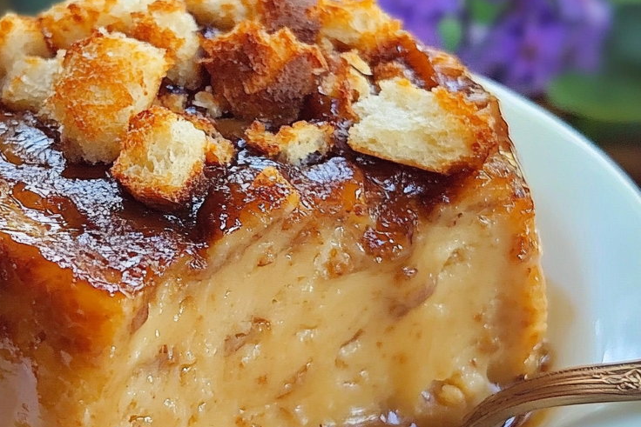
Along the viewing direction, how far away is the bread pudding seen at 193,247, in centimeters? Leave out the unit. 22.0
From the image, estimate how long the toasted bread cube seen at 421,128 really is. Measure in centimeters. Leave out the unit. 2.1
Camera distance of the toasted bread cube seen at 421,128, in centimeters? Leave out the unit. 23.4
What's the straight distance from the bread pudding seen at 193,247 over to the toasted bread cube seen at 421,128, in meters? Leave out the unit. 0.041
